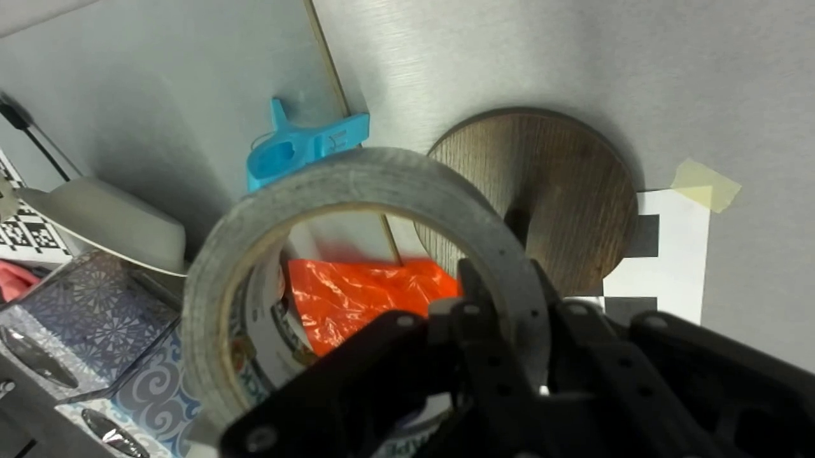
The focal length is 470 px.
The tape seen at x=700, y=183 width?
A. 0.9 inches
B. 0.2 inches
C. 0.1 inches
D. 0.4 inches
A
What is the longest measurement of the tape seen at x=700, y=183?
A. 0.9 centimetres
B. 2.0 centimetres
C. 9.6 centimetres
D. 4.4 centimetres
D
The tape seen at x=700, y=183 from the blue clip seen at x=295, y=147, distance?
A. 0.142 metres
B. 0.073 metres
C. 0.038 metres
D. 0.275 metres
D
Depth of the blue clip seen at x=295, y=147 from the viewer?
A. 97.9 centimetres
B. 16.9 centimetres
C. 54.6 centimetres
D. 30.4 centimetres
D
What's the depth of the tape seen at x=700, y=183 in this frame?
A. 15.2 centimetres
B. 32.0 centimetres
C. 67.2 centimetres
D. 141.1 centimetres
B
